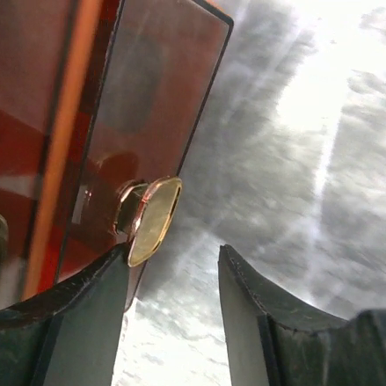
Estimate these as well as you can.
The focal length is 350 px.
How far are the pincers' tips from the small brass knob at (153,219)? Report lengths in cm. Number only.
2.1

